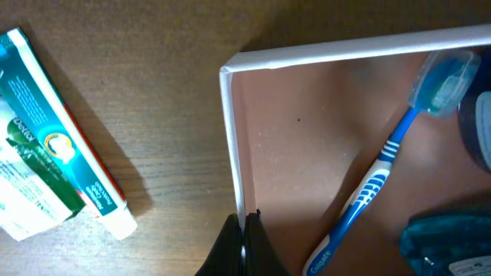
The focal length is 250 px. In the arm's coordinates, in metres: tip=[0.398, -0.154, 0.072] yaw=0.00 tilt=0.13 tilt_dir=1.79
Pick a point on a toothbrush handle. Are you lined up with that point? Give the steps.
Toothbrush handle: pixel (376, 177)
Spot straight below the gripper: (247, 151)
Gap right in the picture ≈ 0.088 m
Gap up in the picture ≈ -0.015 m
Picture right, in the arm's axes = (cos(yaw), sin(yaw)) = (cos(0.00), sin(0.00)) = (1.000, 0.000)
Picture up, in the arm's axes = (-sin(yaw), cos(yaw)) = (0.000, 1.000)
Move = gap right × picture right + gap up × picture up = 0.088 × (1.000, 0.000) + (-0.015) × (0.000, 1.000) = (0.088, -0.015) m
Goal = tip + move = (0.398, -0.154) + (0.088, -0.015) = (0.486, -0.169) m
Distance to move = √(0.088² + (-0.015)²) = 0.089 m
Lined up (within 0.02 m)? 0.089 ≥ 0.02, so no
